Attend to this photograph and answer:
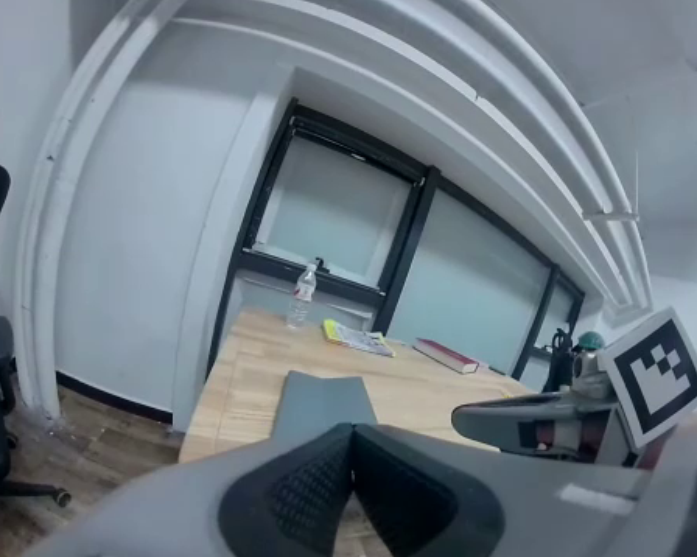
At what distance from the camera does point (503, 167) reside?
1274mm

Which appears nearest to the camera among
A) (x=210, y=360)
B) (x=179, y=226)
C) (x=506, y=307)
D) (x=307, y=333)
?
(x=307, y=333)

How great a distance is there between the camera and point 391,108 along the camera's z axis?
1039mm

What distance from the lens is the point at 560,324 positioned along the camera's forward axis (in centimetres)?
221.2

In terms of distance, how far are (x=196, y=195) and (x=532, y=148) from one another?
176.9 cm

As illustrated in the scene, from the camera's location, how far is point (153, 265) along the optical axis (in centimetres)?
83.0

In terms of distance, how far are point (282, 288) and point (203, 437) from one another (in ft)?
3.646

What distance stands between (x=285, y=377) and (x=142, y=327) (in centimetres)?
87.7

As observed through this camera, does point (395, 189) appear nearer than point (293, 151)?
No

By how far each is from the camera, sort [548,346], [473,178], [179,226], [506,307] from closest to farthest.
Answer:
[179,226] < [473,178] < [506,307] < [548,346]

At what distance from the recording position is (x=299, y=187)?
1290 mm

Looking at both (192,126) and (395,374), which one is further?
(192,126)

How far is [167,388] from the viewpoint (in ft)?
2.899

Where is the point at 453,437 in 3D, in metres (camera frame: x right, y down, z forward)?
(0.210, 0.310, 0.376)

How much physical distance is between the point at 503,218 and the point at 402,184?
0.929 meters

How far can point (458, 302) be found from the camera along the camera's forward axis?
1.689 m

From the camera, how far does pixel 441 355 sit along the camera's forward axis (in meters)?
0.977

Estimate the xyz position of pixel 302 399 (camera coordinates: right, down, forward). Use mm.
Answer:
(-78, 200, 356)

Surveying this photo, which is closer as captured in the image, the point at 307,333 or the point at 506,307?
the point at 307,333

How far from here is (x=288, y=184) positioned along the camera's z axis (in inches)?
50.10

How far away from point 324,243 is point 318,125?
0.667 meters

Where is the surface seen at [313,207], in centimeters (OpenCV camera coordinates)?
(-19.8, -40.5, 132.6)

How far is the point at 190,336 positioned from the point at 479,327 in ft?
6.600
